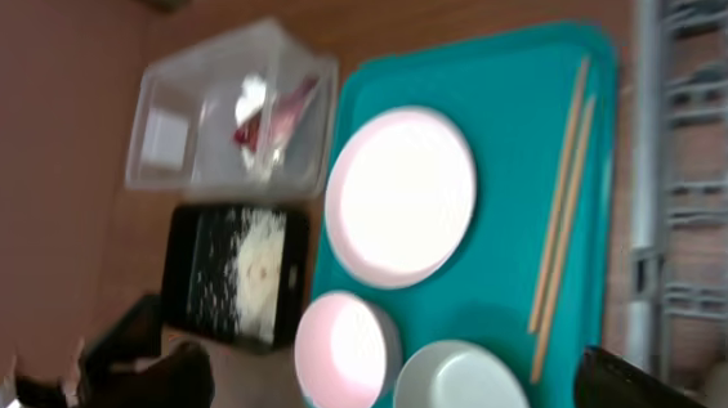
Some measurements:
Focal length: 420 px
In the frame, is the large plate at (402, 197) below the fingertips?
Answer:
No.
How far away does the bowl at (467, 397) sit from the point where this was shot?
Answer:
14.5in or so.
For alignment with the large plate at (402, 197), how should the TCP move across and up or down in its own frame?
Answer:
Shift 0.3in to the right and 3.8in down.
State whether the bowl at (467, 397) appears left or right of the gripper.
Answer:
Confirmed: right.
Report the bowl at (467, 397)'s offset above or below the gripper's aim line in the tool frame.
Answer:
Shift 9.0in down.
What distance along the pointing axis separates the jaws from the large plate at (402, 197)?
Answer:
About 13.3in, forward only.
